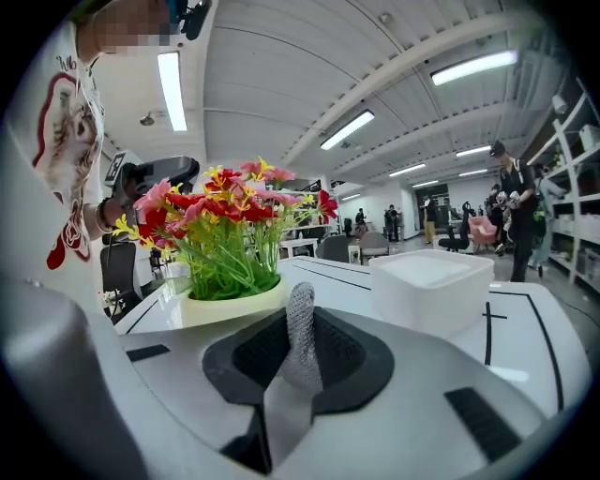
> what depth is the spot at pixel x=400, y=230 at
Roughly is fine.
186 inches
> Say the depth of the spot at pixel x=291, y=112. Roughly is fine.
76 inches
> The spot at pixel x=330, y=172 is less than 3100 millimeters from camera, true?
No
